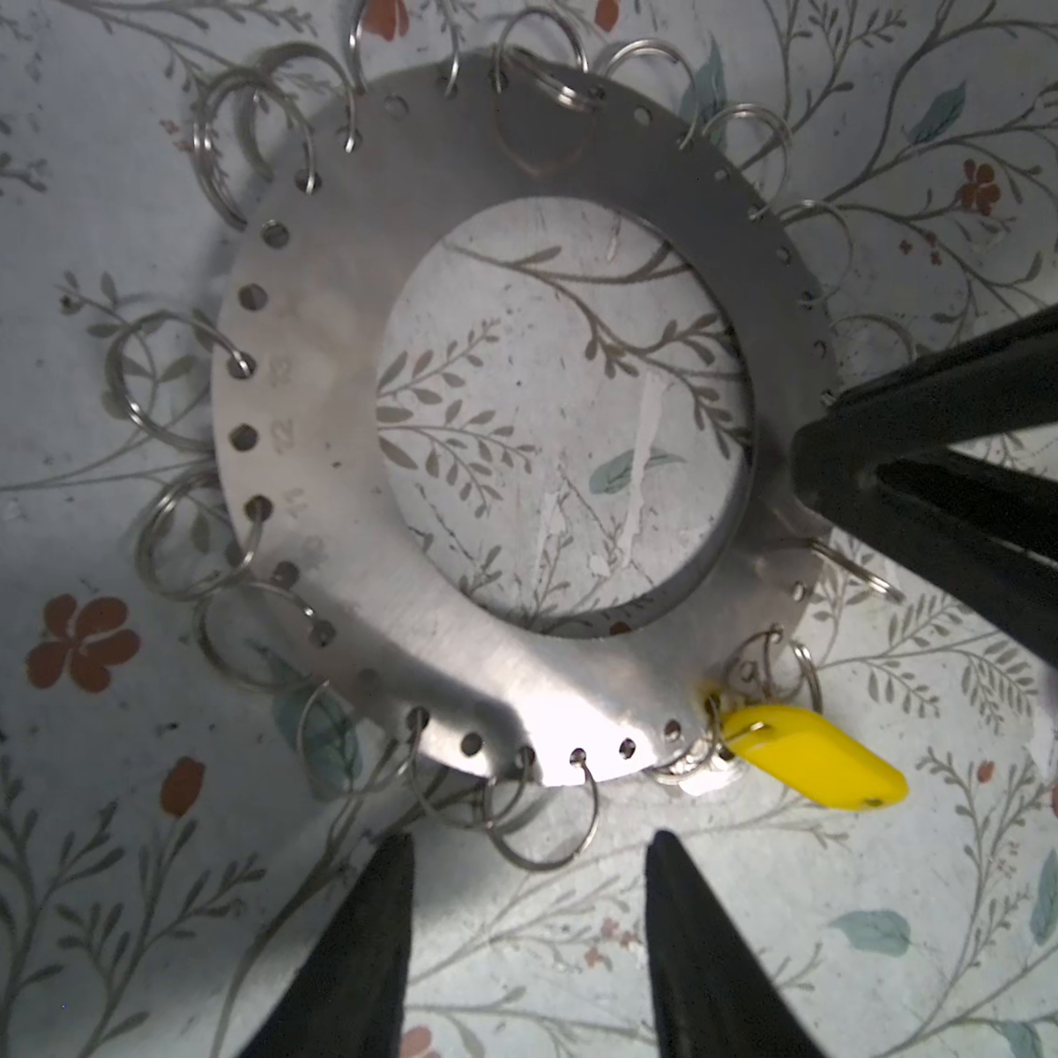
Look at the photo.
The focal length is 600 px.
The object referred to as the yellow tag is roughly 4.2 centimeters long.
The depth of the yellow tag is 12.7 centimeters.
